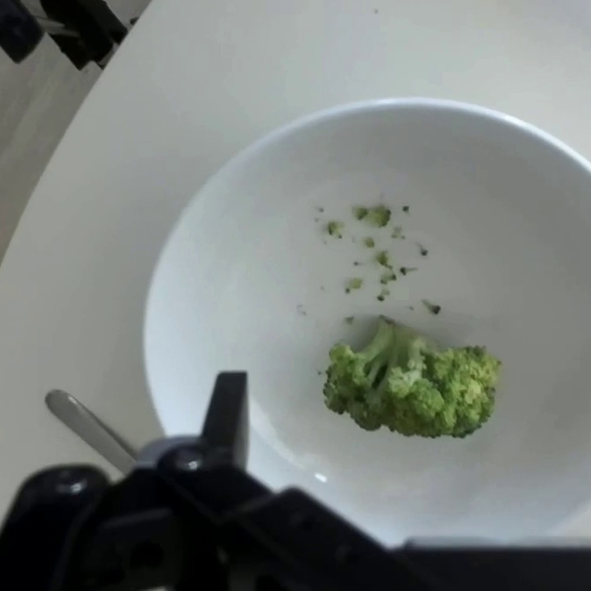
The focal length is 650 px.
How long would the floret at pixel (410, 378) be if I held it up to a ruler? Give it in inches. Around 2.8 in long.
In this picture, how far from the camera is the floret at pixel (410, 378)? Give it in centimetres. Close to 26.0 cm.
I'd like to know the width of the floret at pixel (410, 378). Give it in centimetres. My estimate is 4.1 cm.
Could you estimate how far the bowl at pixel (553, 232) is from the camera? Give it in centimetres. Somewhere near 23.6 cm.
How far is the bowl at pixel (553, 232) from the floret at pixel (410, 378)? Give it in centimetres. Straight line: 7.6 cm.
